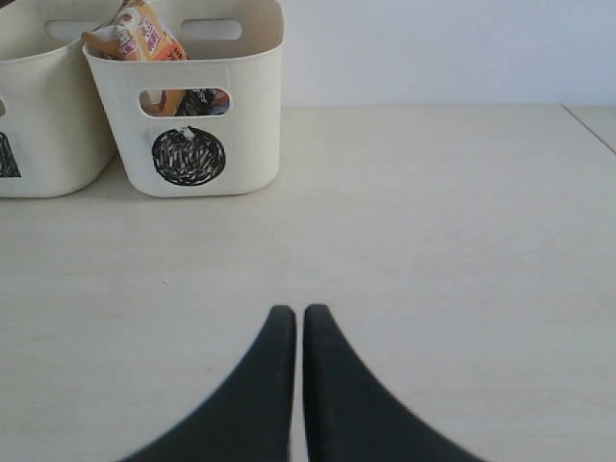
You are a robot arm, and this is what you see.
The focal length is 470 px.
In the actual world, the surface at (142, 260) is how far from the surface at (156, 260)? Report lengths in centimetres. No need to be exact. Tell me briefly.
Around 1 cm.
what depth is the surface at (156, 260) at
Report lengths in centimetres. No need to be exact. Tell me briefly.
41 cm, roughly.
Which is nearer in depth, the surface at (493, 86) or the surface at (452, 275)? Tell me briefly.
The surface at (452, 275) is nearer the lens.
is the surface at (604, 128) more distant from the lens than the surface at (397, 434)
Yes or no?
yes
